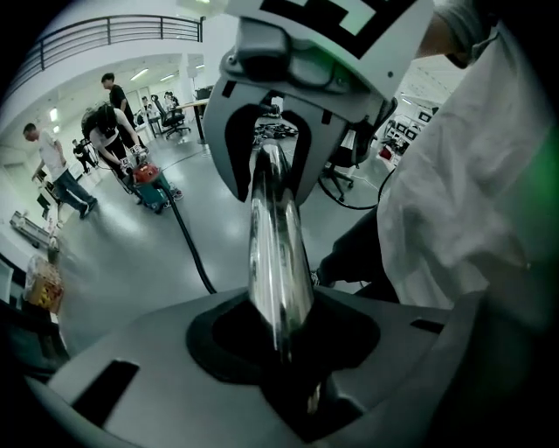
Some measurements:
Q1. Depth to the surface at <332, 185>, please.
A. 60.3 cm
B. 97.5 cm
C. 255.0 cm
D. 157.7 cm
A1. D

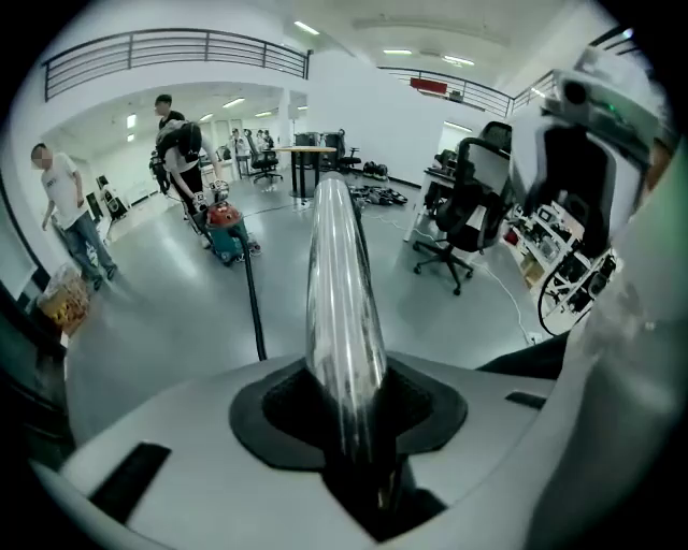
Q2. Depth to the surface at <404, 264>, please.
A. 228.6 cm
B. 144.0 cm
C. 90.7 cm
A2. B

